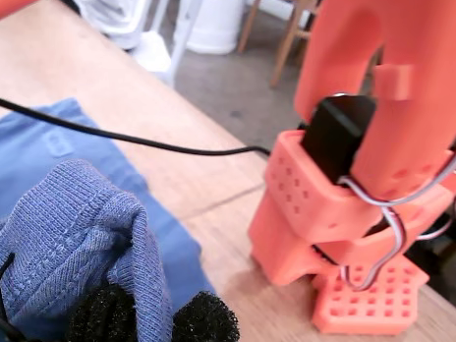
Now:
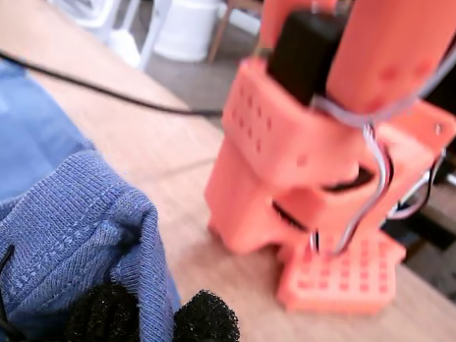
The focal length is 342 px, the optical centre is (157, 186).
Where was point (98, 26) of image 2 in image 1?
[130, 32]
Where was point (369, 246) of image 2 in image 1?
[394, 273]
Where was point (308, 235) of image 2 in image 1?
[339, 268]
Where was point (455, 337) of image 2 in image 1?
out of view
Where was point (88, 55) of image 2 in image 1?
[131, 83]
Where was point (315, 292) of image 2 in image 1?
[346, 318]
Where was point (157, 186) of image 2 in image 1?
[204, 217]
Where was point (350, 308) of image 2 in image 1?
[376, 331]
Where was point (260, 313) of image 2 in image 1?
[298, 336]
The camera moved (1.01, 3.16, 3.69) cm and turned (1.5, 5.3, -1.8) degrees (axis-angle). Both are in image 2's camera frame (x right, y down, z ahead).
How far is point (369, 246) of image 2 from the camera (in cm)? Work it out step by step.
Match in image 1: (394, 273)
Lens distortion: small
With the camera's turn undone = (394, 273) rotated by (-1.5, -5.3, 1.8) degrees = (349, 284)
Shift in y = 284 − 246 = 38 px
Pixels from centre = 284 − 186 = 98 px
Depth = (focal length × move down − pixels from centre × move ahead) ÷ shift = (342 × 3.16 − 98 × 3.69) ÷ 38 = (1080.72 − 361.62) ÷ 38 = 719.1 ÷ 38 = 18.9 cm
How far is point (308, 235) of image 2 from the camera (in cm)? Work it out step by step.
Match in image 1: (339, 268)
Lens distortion: small
With the camera's turn undone = (339, 268) rotated by (-1.5, -5.3, 1.8) degrees = (299, 279)
Shift in y = 279 − 235 = 44 px
Pixels from centre = 279 − 186 = 93 px
Depth = (focal length × move down − pixels from centre × move ahead) ÷ shift = (342 × 3.16 − 93 × 3.69) ÷ 44 = (1080.72 − 343.17) ÷ 44 = 737.55 ÷ 44 = 16.8 cm
